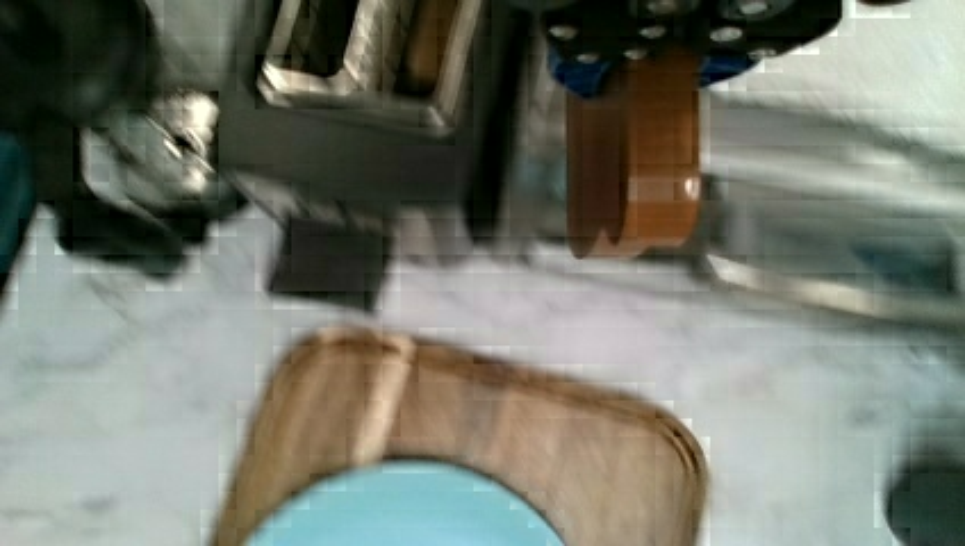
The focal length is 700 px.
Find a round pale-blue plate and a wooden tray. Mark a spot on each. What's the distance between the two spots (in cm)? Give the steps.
Round pale-blue plate: pixel (399, 503), depth ≈ 46.2 cm
Wooden tray: pixel (376, 396), depth ≈ 48.5 cm
Gap in the image plane ≈ 6.8 cm
Depth gap = 48.5 - 46.2 = 2.3 cm
Straight-line distance = sqrt(gap in the image plane^2 + depth gap^2) = sqrt(6.8^2 + 2.3^2) = 7.2 cm
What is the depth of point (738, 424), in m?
0.499
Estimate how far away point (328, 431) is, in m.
0.481
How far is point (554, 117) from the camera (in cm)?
31.3
